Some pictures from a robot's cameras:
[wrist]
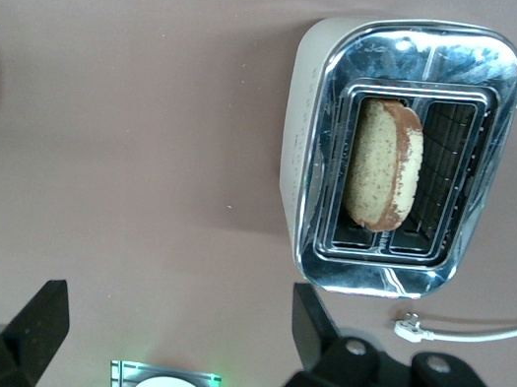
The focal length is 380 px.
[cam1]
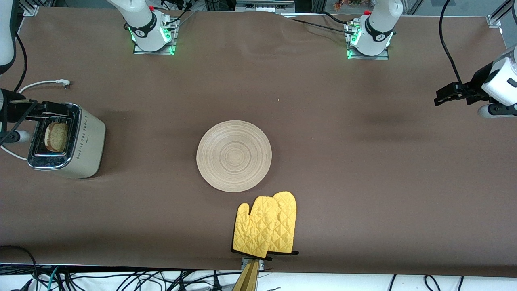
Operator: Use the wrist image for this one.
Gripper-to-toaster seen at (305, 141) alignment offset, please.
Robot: Right 9.3 centimetres / up 5.0 centimetres.
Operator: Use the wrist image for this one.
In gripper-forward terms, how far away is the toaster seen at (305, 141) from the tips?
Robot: ~16.3 centimetres.
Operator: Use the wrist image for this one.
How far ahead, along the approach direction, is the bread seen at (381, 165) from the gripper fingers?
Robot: ~13.2 centimetres.
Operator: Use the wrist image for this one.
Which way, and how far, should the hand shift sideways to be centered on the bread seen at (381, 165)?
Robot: Right 14.5 centimetres.
